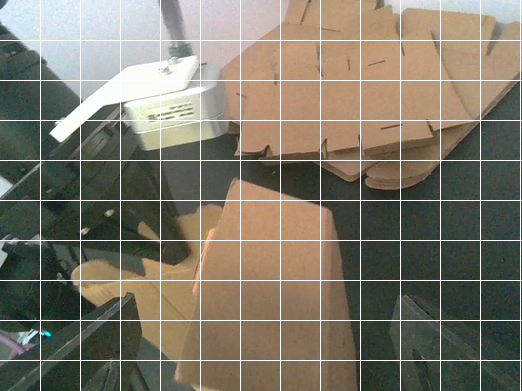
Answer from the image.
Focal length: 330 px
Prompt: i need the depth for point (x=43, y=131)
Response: 15.3 cm.

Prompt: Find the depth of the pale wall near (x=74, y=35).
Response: Its depth is about 57.3 cm.

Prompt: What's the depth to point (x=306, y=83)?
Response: 61.3 cm, roughly.

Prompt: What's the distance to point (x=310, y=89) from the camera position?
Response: Maybe 59.9 cm.

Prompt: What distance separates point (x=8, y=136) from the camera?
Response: Roughly 14.8 cm.

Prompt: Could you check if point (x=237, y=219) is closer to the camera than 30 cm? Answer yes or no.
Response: yes

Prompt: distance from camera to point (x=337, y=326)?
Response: 13.3 cm, roughly.

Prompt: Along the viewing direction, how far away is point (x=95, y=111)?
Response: The depth is 14.3 cm.

